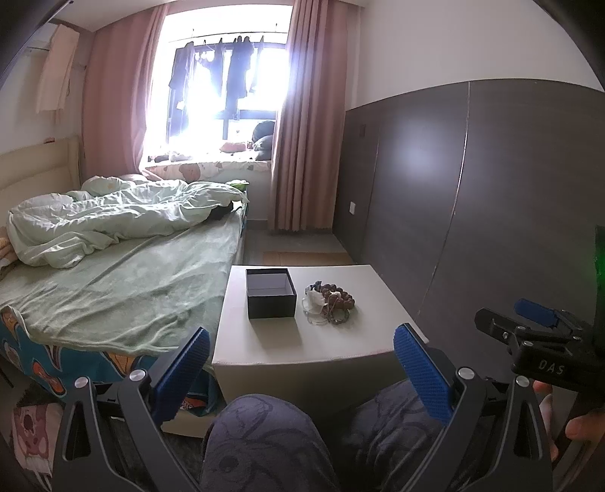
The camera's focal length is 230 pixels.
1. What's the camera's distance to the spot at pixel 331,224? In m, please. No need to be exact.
Estimated at 2.19 m.
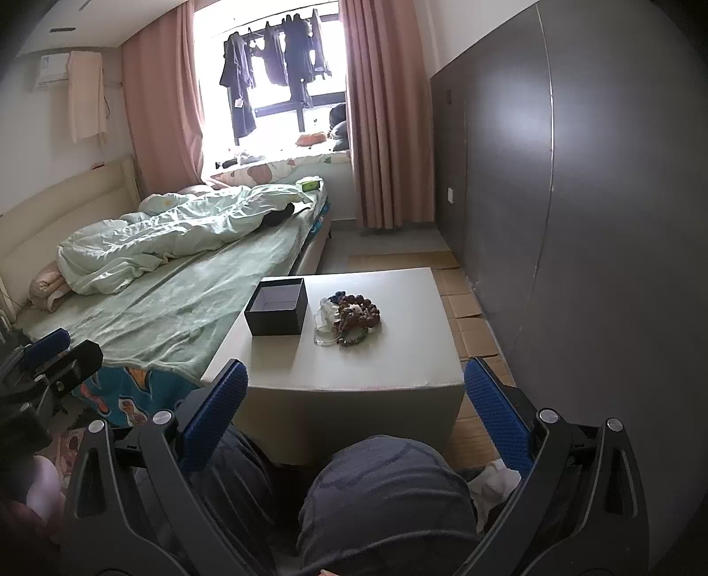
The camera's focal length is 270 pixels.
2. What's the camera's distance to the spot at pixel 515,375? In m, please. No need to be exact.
Estimated at 0.80 m.
